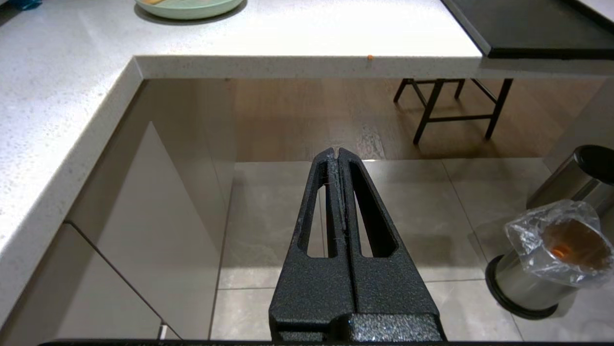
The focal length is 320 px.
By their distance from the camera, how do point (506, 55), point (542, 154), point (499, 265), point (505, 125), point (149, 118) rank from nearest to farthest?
point (506, 55), point (149, 118), point (499, 265), point (542, 154), point (505, 125)

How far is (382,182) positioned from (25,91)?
1312mm

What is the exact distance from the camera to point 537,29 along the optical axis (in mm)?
548

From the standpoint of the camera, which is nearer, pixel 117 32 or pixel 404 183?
pixel 117 32

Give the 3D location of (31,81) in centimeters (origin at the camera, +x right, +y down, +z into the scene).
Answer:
(-35.3, -11.8, 40.9)

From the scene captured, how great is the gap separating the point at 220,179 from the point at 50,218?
2.653 feet

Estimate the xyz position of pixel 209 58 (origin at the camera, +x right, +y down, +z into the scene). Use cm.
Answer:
(-14.4, -16.8, 47.0)

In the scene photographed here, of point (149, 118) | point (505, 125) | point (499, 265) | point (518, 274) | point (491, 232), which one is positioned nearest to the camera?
point (149, 118)

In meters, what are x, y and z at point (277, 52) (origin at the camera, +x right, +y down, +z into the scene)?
(-0.044, -0.177, 0.471)

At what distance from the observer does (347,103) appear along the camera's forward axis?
1925mm

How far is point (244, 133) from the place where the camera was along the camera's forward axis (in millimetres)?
1724

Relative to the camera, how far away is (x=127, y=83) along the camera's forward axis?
44.3 centimetres

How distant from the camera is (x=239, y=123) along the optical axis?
1.77 metres

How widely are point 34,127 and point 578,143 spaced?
185.2cm

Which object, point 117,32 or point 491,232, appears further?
point 491,232

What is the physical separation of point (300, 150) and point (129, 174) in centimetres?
118.2

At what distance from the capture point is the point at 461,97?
2013 mm

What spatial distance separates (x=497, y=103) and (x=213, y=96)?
1.42m

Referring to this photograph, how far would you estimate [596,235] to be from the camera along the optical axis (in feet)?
3.08

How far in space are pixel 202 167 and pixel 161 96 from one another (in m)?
0.30

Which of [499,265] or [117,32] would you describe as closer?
[117,32]

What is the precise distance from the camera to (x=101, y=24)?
0.53 metres

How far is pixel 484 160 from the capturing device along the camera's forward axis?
160.0cm
